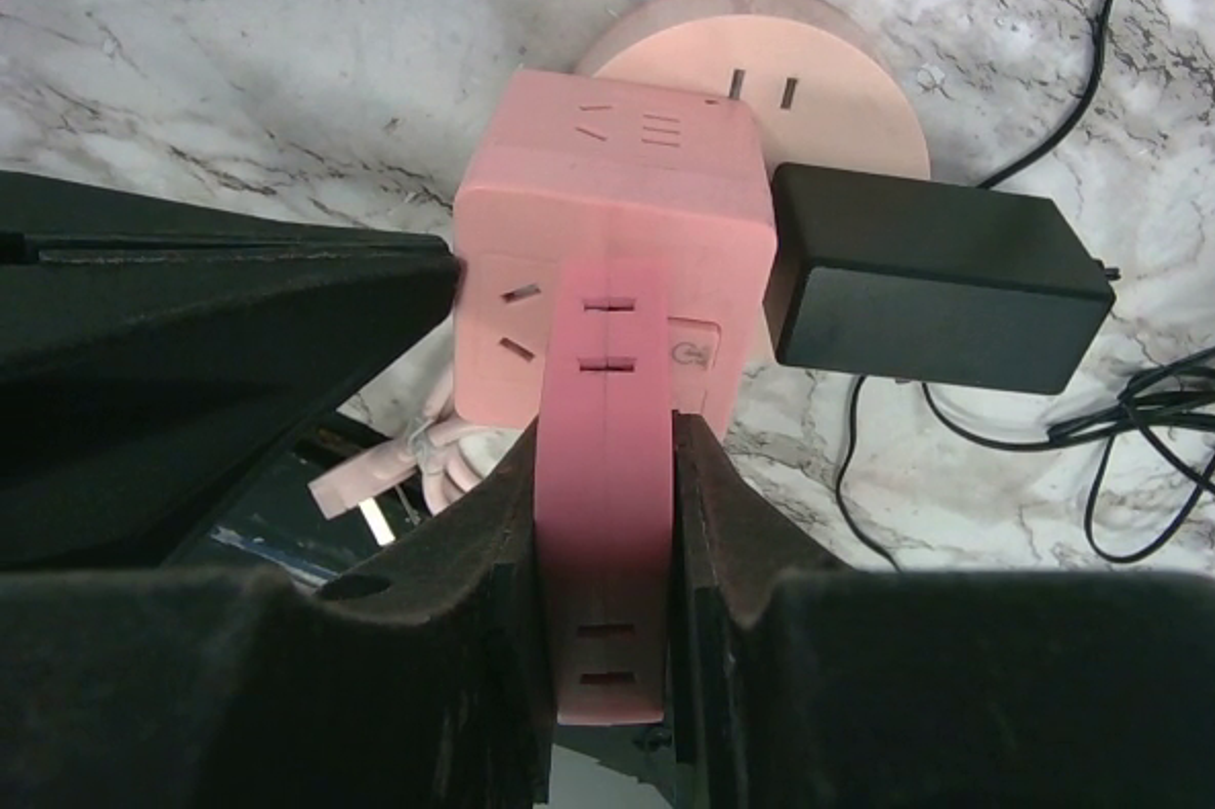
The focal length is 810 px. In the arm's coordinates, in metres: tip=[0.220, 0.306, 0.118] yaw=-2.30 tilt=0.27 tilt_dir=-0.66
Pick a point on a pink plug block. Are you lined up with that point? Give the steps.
Pink plug block: at (589, 168)
Going straight down, the gripper lands at: (630, 428)
Error right in the image ~ -0.008 m
Error up in the image ~ 0.039 m
Image right, in the arm's axes = (cos(yaw), sin(yaw)) = (cos(-2.30), sin(-2.30)) = (-0.666, -0.746)
Image up, in the arm's axes = (-sin(yaw), cos(yaw)) = (0.746, -0.666)
Move = error right * image right + error up * image up = -0.008 * (-0.666, -0.746) + 0.039 * (0.746, -0.666) = (0.034, -0.020) m
Target = tip + move = (0.220, 0.306) + (0.034, -0.020) = (0.254, 0.286) m
Length of the move = sqrt(0.034**2 + (-0.020)**2) = 0.039 m
Lined up (within 0.02 m)? 0.039 >= 0.02, so no
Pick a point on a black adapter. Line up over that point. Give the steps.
Black adapter: at (927, 281)
Going straight down, the gripper lands at: (630, 428)
Error right in the image ~ 0.060 m
Error up in the image ~ 0.012 m
Image right, in the arm's axes = (cos(yaw), sin(yaw)) = (cos(-2.30), sin(-2.30)) = (-0.666, -0.746)
Image up, in the arm's axes = (-sin(yaw), cos(yaw)) = (0.746, -0.666)
Move = error right * image right + error up * image up = 0.060 * (-0.666, -0.746) + 0.012 * (0.746, -0.666) = (-0.031, -0.053) m
Target = tip + move = (0.220, 0.306) + (-0.031, -0.053) = (0.189, 0.253) m
Length of the move = sqrt((-0.031)**2 + (-0.053)**2) = 0.061 m
Already lined up (within 0.02 m)? 0.061 >= 0.02, so no
